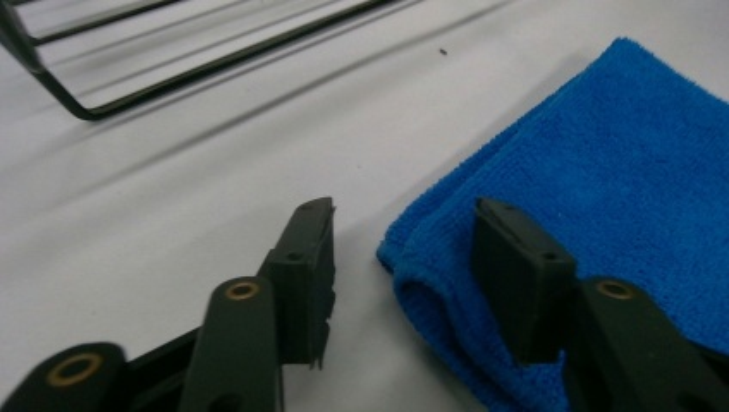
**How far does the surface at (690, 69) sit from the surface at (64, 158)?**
271 millimeters

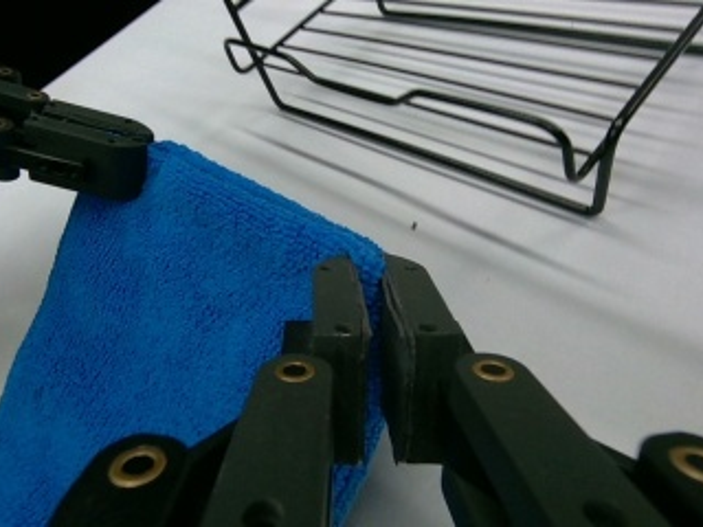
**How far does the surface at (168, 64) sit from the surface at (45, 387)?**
309 millimeters

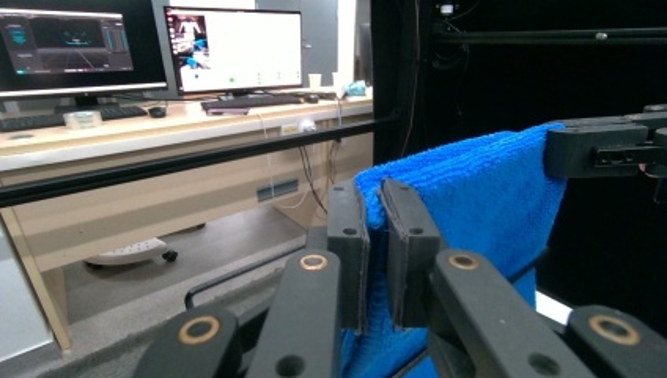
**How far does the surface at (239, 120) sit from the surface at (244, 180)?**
259 millimeters

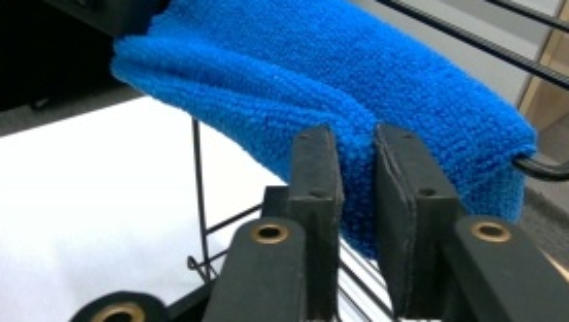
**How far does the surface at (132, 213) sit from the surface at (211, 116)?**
322 millimeters

